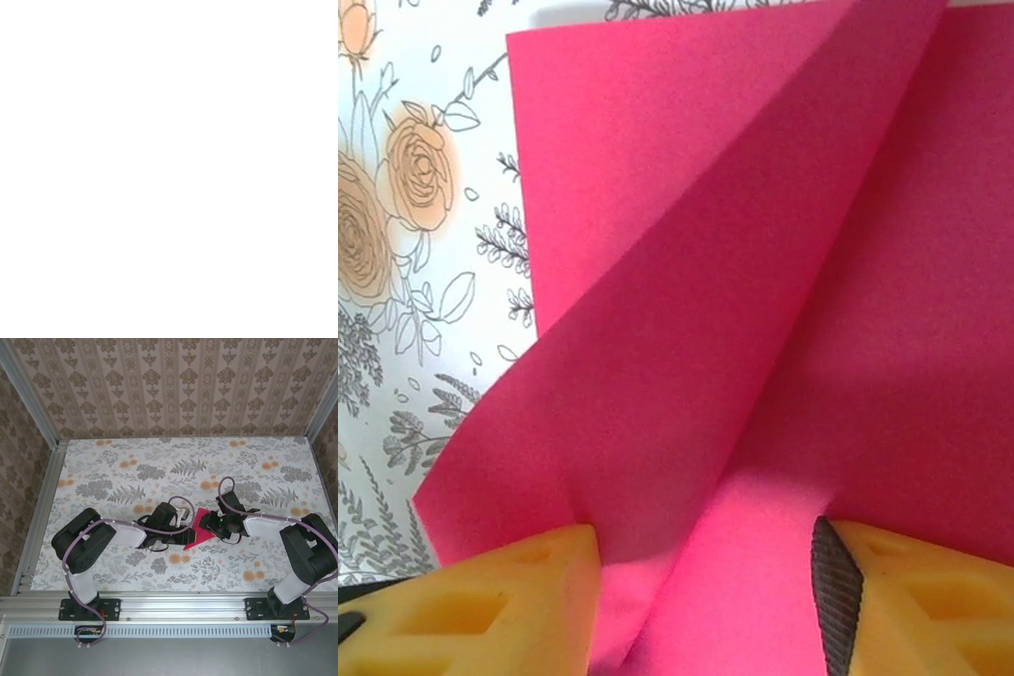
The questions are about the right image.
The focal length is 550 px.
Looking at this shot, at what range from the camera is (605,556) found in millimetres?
101

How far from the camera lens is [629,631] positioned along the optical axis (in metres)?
0.12

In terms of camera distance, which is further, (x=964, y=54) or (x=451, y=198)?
(x=451, y=198)

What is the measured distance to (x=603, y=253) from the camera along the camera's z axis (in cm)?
10.0

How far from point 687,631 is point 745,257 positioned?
83 mm

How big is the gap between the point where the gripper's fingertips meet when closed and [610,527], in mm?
19

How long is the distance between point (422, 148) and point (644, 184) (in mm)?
70

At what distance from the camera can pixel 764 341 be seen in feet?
0.28

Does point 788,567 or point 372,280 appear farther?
point 372,280

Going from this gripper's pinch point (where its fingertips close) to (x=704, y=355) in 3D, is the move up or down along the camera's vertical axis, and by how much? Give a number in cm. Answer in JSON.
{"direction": "up", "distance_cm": 3.3}

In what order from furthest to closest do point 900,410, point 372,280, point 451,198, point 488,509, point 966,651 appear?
point 372,280, point 451,198, point 488,509, point 900,410, point 966,651

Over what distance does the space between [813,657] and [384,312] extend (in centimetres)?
14.2

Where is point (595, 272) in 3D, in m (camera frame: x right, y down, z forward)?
(-0.015, -0.012, 0.102)

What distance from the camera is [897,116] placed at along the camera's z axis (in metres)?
0.07

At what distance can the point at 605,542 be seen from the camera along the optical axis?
0.10 metres

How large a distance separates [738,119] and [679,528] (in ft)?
0.23

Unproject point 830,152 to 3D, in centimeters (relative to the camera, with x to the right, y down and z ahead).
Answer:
(2.1, -2.5, 7.3)

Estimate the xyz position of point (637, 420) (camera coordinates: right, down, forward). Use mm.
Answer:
(-7, 14, 95)

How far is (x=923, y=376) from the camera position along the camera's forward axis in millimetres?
75

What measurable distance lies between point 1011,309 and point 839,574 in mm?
43

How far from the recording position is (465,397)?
14.8cm

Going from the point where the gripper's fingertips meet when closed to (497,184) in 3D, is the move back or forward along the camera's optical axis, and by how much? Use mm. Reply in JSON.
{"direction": "forward", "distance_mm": 26}

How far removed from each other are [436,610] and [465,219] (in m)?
0.09

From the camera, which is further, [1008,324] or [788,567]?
[788,567]

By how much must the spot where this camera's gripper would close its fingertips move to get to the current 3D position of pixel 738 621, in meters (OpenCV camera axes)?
(0.007, 0.021, 0.015)

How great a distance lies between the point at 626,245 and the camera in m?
0.10

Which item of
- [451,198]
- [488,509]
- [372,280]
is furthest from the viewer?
[372,280]
